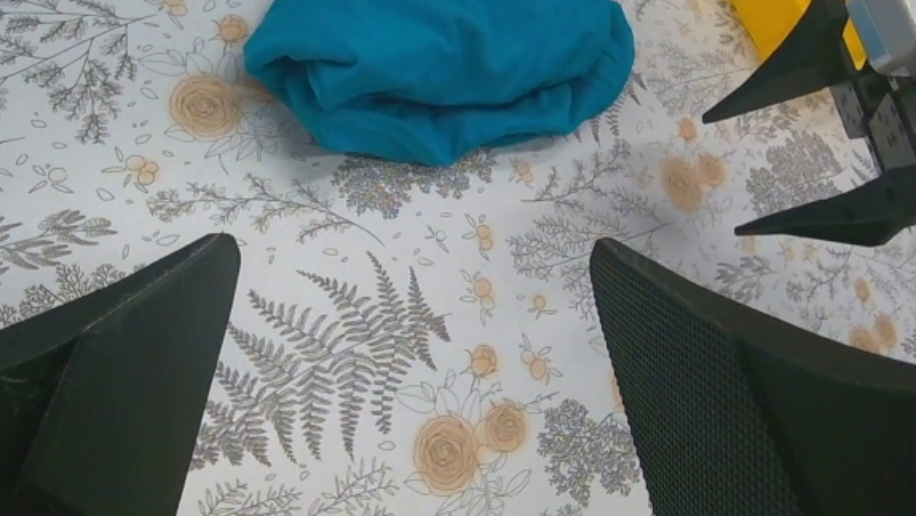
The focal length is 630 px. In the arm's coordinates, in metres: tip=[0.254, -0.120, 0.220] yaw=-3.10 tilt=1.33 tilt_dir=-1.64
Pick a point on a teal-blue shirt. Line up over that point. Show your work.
Teal-blue shirt: pixel (436, 32)
Going straight down, the gripper lands at: (240, 357)
Offset right in the picture ≈ 0.078 m
Offset up in the picture ≈ 0.180 m
Picture right, in the arm's axes = (cos(yaw), sin(yaw)) = (cos(-3.10), sin(-3.10)) = (-0.999, -0.042)
Picture up, in the arm's axes = (-sin(yaw), cos(yaw)) = (0.042, -0.999)
Move = offset right × picture right + offset up × picture up = 0.078 × (-0.999, -0.042) + 0.180 × (0.042, -0.999) = (-0.070, -0.183) m
New position = tip + move = (0.254, -0.120) + (-0.070, -0.183) = (0.184, -0.303) m
Length of the move = √((-0.070)² + (-0.183)²) = 0.196 m
Lined up before the move (within 0.02 m)? 0.196 ≥ 0.02, so no
